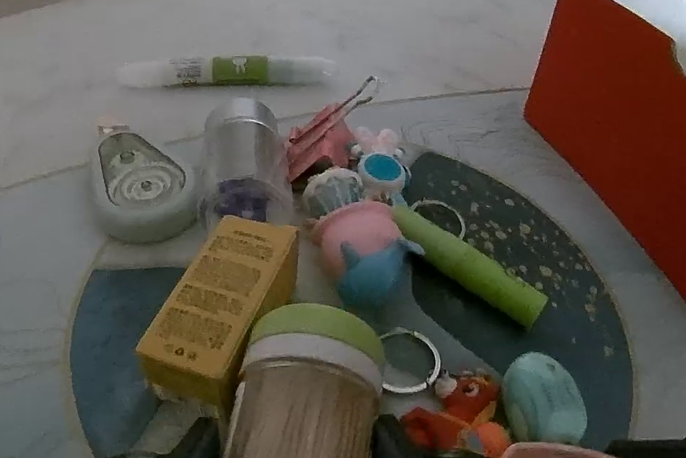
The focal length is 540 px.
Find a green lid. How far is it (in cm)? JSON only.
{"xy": [334, 323], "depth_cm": 14.6}
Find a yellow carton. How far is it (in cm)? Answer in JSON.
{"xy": [243, 274], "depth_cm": 18.2}
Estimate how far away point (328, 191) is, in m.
0.225
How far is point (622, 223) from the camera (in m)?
0.260
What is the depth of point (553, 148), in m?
0.299
